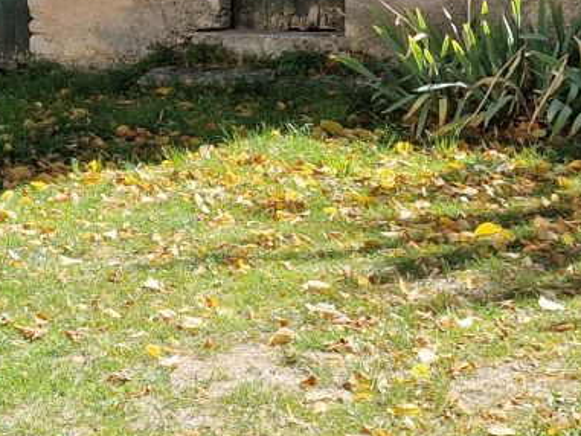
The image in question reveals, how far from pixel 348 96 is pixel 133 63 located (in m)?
1.42

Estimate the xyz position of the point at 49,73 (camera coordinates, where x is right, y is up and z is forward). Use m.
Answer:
(-1.16, 0.69, 8.91)

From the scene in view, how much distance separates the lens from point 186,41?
343 inches

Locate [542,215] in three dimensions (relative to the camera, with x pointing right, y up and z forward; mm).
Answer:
(809, 7, 6108)

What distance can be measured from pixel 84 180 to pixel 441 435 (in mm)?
3063

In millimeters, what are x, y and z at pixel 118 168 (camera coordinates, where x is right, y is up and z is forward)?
(-636, 182, 6850)

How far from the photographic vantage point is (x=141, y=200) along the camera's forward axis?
6.34 metres

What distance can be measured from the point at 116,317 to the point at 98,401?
764 millimetres

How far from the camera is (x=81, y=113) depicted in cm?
787

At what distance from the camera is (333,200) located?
6.34 m

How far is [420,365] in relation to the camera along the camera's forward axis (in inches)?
171

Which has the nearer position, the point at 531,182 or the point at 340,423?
the point at 340,423

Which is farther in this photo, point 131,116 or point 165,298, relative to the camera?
point 131,116

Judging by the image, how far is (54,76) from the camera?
8.78 meters

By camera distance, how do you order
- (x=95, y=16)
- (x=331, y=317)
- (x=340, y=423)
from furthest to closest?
(x=95, y=16), (x=331, y=317), (x=340, y=423)

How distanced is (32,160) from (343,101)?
1446mm

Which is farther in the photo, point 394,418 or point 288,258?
point 288,258

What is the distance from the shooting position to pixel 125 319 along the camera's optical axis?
4788 millimetres

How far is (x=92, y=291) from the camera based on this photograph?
16.7 feet

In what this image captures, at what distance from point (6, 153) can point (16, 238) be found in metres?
1.47

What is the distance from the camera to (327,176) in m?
6.72

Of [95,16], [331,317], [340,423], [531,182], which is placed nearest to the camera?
[340,423]

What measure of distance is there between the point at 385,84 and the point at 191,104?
831mm
